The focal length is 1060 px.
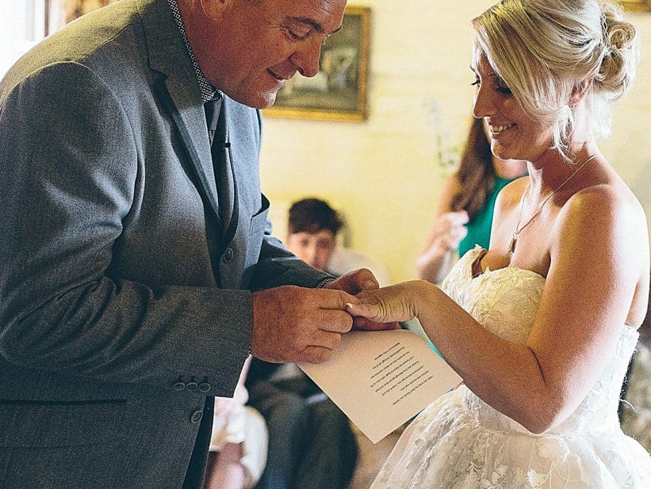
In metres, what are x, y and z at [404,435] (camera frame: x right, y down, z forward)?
(0.17, 0.40, 2.28)

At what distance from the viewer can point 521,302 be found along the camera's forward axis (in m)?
2.03

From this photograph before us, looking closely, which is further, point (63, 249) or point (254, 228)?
point (254, 228)

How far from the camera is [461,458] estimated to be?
6.90ft

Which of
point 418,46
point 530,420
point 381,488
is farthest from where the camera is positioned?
point 418,46

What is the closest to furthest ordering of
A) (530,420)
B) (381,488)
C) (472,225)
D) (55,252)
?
(55,252) → (530,420) → (381,488) → (472,225)

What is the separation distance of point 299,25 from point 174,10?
216 millimetres

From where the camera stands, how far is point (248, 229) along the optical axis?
1863 millimetres

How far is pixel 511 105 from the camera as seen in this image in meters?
2.03

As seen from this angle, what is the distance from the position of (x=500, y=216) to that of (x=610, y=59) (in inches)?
20.8

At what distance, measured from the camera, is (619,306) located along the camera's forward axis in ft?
6.15

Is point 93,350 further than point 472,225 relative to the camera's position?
No

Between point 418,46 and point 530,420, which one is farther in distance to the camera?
point 418,46

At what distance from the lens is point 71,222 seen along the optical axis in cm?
150

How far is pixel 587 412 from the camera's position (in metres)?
2.07

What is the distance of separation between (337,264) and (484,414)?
2702 mm

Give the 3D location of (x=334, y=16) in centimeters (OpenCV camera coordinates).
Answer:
(1, -39, 176)

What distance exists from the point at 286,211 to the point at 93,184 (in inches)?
136

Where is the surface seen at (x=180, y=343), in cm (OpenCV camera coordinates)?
(-22, 15, 159)

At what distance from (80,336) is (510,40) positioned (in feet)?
3.19

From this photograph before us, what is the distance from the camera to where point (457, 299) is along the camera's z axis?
233 cm

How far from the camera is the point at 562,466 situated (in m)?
2.01

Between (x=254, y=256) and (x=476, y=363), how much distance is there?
45cm
